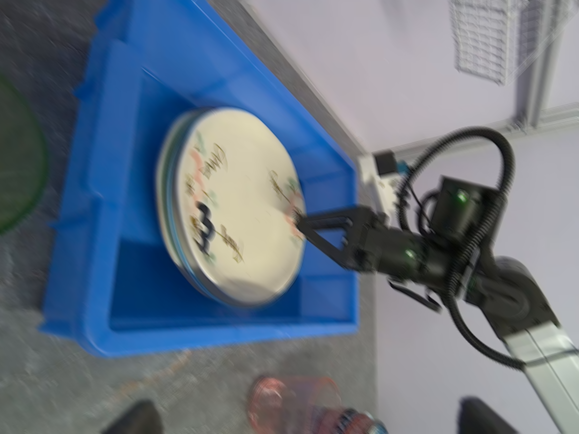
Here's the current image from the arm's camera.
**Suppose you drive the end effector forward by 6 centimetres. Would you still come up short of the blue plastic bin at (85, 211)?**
yes

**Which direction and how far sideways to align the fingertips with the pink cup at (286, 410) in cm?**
1.6 centimetres left

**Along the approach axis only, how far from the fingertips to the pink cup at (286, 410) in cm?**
17.3 centimetres

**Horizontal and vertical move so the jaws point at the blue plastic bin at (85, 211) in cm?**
12.3 centimetres left, then 2.3 centimetres up

